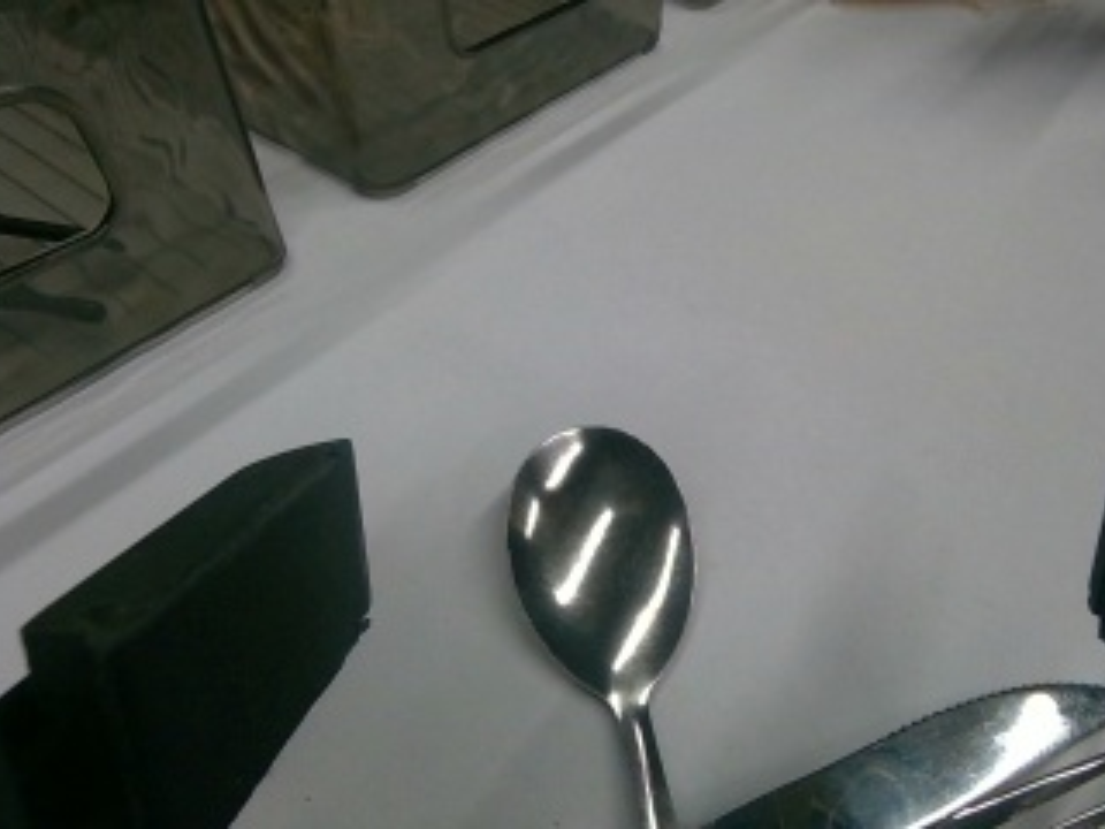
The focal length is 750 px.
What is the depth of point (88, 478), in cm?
15.2
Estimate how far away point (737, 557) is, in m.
0.154
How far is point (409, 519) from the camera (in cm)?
15.3
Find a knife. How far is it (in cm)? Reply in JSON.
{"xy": [906, 782], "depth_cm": 12.4}
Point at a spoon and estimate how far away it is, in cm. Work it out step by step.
Position in the image: (602, 550)
Edges: (536, 628), (681, 628)
Size in the image = 681 − 536 = 145 px
Physical size ≈ 2.7 cm
Depth = focal length × physical size ÷ size in the image = 750 × 2.7 ÷ 145 = 14.0 cm
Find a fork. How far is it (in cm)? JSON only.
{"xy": [1044, 785], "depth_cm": 12.6}
